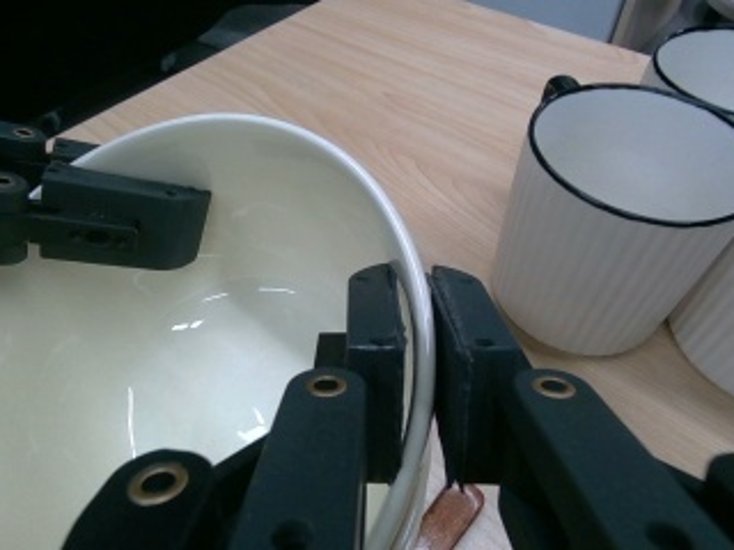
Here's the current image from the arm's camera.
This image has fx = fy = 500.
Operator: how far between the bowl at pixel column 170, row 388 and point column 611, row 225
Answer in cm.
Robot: 15.9
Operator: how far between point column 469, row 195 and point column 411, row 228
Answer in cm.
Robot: 4.6
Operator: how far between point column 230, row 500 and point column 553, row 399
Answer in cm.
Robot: 4.4
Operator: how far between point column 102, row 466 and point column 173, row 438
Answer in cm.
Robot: 2.1
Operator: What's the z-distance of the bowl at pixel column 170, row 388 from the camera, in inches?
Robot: 6.4
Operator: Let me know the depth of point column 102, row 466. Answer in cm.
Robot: 15.0
